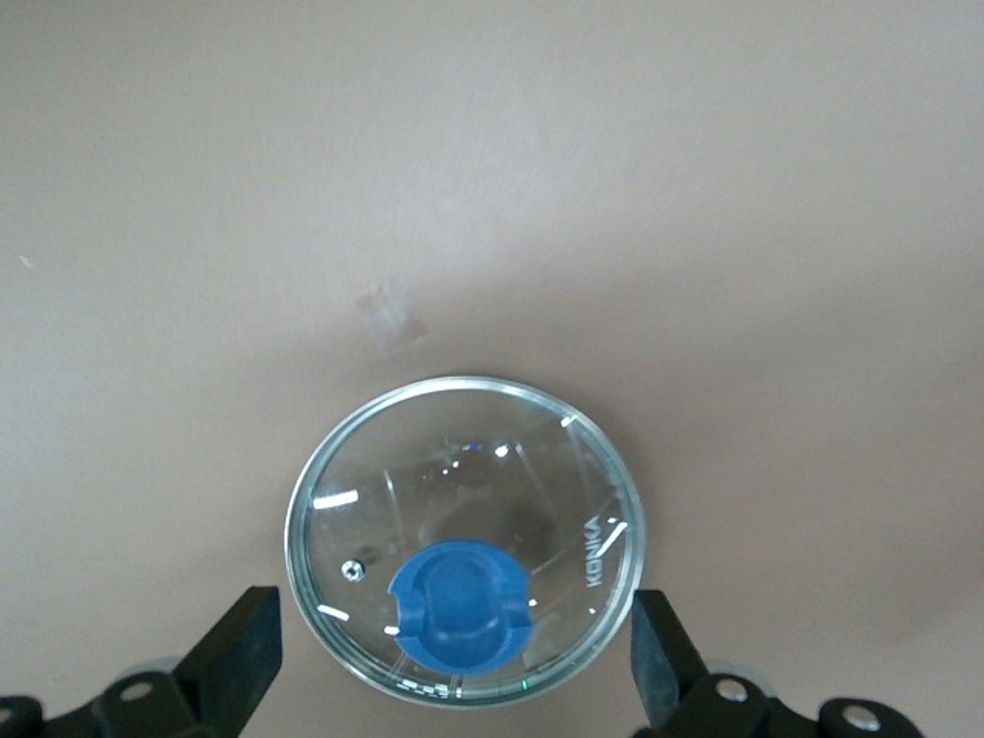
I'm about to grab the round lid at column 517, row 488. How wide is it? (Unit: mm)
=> 175
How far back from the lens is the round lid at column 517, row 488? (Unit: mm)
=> 291
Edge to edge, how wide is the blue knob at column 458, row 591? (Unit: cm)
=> 5.3
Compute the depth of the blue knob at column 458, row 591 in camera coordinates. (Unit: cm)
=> 24.5
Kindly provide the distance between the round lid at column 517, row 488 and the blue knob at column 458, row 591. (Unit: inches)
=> 2.5
